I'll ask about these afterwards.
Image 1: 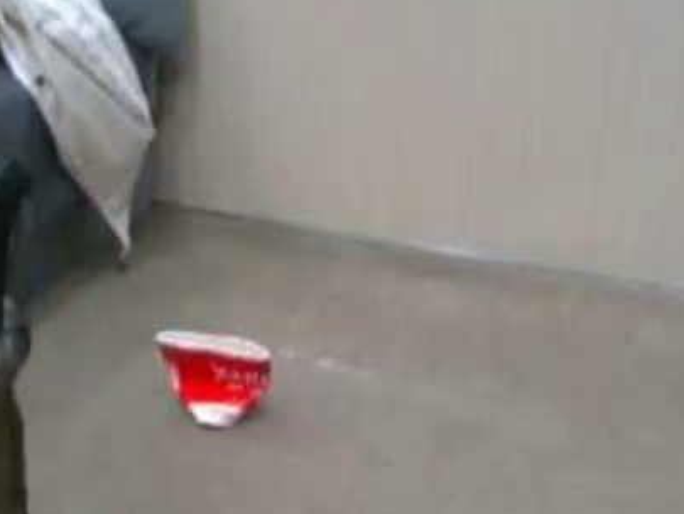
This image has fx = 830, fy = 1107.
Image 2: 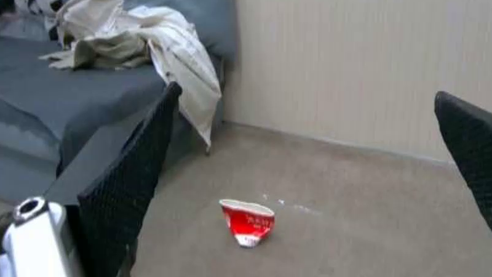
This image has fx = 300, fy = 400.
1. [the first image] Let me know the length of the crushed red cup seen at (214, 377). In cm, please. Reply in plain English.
In real life, the crushed red cup seen at (214, 377) is about 13.3 centimeters long.
